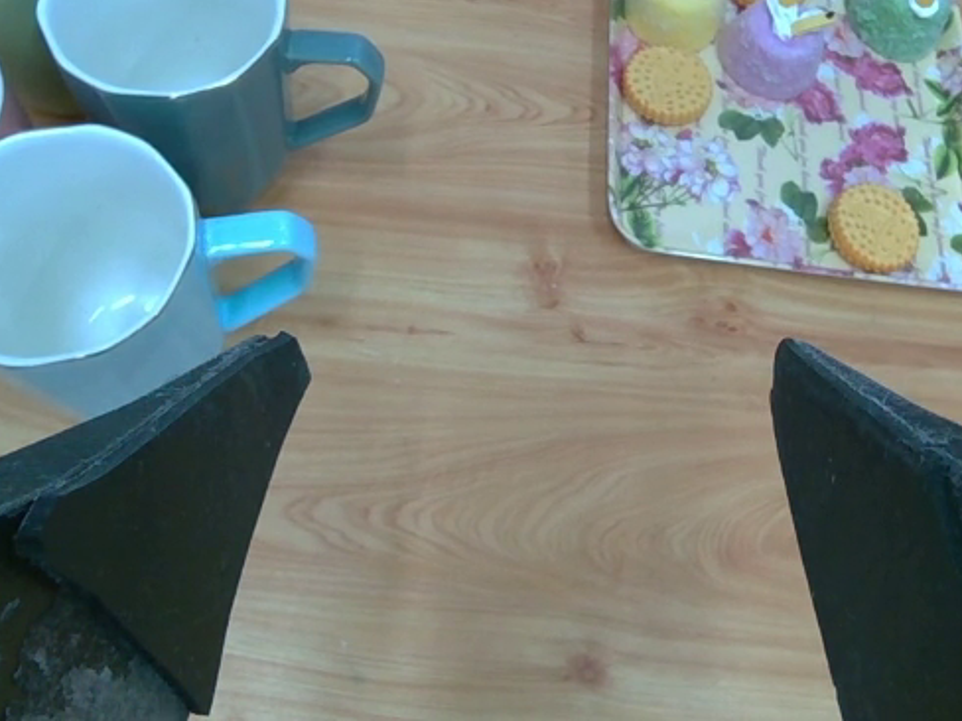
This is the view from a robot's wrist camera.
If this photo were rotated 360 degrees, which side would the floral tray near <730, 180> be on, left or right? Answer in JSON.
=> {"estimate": "right"}
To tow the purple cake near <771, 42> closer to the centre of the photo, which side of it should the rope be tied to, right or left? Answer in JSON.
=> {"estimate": "left"}
